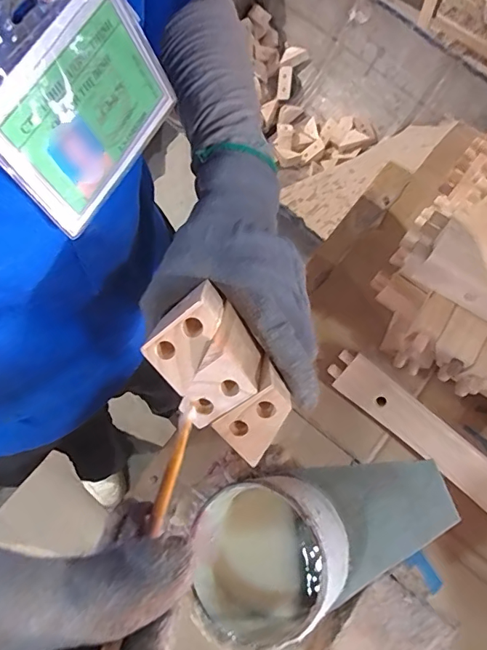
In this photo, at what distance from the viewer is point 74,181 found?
214 millimetres

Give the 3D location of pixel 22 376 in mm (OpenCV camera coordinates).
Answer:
(-131, 30, 273)

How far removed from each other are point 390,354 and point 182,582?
38.9cm

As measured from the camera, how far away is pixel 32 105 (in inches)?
7.41

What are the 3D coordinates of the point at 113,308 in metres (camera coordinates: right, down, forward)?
(-0.087, -0.011, 0.309)

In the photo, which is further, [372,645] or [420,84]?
[420,84]

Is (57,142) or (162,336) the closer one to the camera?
(57,142)

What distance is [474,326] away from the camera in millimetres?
394

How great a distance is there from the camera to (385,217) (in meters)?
0.533

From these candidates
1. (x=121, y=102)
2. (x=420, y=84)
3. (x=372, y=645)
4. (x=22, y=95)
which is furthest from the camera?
(x=420, y=84)

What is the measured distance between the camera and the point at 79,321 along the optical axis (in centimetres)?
28.3

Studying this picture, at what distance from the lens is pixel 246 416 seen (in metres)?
0.239

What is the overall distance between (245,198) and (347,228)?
10.76 inches

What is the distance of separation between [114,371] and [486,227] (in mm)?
318

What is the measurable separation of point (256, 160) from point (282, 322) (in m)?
0.115

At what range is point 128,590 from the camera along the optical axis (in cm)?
13.1

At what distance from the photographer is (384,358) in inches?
19.32

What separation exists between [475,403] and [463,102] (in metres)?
0.926

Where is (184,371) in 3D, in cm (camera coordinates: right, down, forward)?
(-2.9, 2.3, 23.1)

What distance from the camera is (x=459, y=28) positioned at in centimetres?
136.0

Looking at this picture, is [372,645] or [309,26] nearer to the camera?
[372,645]

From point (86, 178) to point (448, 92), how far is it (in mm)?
1184

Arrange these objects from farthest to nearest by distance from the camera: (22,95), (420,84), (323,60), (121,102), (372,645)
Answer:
1. (323,60)
2. (420,84)
3. (372,645)
4. (121,102)
5. (22,95)
